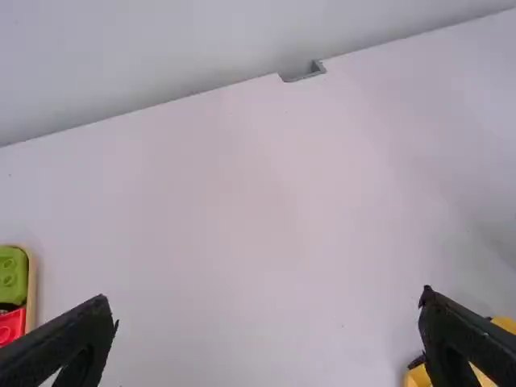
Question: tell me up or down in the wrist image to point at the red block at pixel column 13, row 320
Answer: down

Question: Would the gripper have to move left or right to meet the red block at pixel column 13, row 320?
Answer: left

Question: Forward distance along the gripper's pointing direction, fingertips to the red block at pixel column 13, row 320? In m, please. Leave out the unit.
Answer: 0.115

